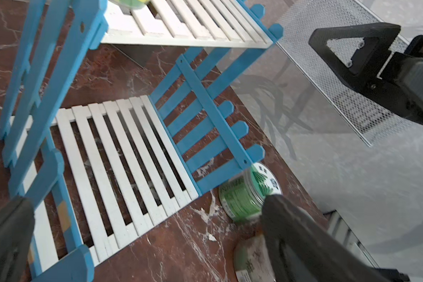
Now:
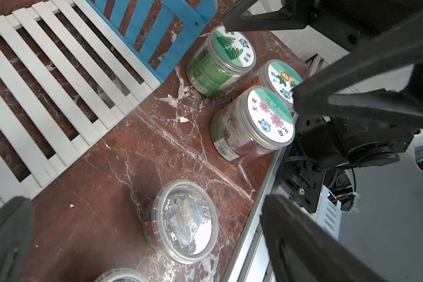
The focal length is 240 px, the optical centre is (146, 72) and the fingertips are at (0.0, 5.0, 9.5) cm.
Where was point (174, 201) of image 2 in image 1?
out of view
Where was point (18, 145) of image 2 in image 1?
[89, 216]
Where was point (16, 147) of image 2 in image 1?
[87, 216]
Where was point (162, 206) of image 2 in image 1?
out of view
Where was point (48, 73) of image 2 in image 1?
[118, 158]
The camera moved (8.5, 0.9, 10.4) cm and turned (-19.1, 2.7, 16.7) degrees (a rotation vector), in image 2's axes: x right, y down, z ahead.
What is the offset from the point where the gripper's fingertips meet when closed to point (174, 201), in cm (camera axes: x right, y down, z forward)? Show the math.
Match in image 1: out of view, so can't triangulate
Estimated depth ≈ 24.8 cm
Right of the camera ≈ 2.9 cm
Down from the camera ≈ 12.5 cm
From the fingertips = (right, down, depth) - fingertips = (2.9, 12.5, 24.8) - (0.0, 5.0, 9.5) = (2.9, 7.5, 15.3) cm
Is that point where the fingertips would close? no
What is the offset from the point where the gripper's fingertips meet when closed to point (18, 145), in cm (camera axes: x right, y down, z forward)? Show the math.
Match in image 1: (89, 216)
Lens distortion: small
Corrected for the turn = (89, 216) rotated by (19.1, -2.7, -16.7) degrees = (113, 134)
Shift in x = 113 - 18 = 95 px
Pixels from centre = 113 - 146 = -33 px
Depth = (focal length * move right - pixels from centre * move ahead) / shift = (240 * 8.5 - (-33) * 10.4) / 95 = (2040 - (-343.2)) / 95 = 2383.2 / 95 = 25.1 cm
Right of the camera ≈ -13.4 cm
Down from the camera ≈ 7.2 cm
From the fingertips = (right, down, depth) - fingertips = (-13.4, 7.2, 25.1) - (0.0, 5.0, 9.5) = (-13.4, 2.2, 15.6) cm
Is that point where the fingertips would close? no
